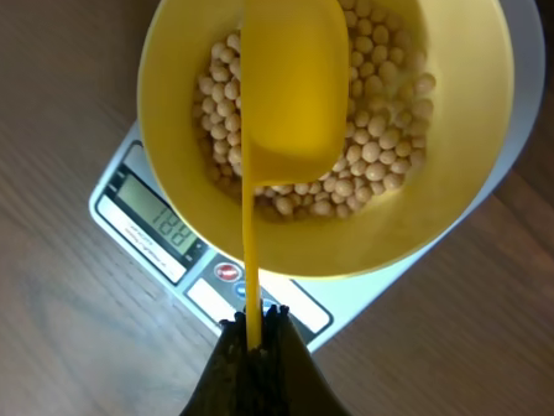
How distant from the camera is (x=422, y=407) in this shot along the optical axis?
23.0cm

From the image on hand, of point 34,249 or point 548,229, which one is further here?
point 34,249

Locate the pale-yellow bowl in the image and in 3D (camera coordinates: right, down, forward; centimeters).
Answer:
(170,88), at (-4.1, -4.6, 15.1)

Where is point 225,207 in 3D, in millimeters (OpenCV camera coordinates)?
(-21, 0, 161)

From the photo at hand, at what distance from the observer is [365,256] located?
0.463 ft

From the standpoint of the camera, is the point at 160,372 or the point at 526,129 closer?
the point at 526,129

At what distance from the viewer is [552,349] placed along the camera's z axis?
0.211 meters

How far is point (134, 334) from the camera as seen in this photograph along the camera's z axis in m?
0.259

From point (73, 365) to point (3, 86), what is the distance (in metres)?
0.195

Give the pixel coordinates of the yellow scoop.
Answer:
(291, 73)

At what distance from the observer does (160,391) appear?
0.263m

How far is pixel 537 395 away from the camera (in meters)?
0.216

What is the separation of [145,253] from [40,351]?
13.3 cm

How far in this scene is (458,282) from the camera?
21.3cm

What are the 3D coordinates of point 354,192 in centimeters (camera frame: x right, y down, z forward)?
(3.1, -0.6, 16.8)

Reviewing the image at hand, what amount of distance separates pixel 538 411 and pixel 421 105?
176 millimetres

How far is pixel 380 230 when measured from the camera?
0.152 m

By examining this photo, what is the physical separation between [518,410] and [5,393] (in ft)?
1.133

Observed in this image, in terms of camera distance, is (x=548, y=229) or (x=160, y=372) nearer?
(x=548, y=229)

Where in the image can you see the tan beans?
[375,124]
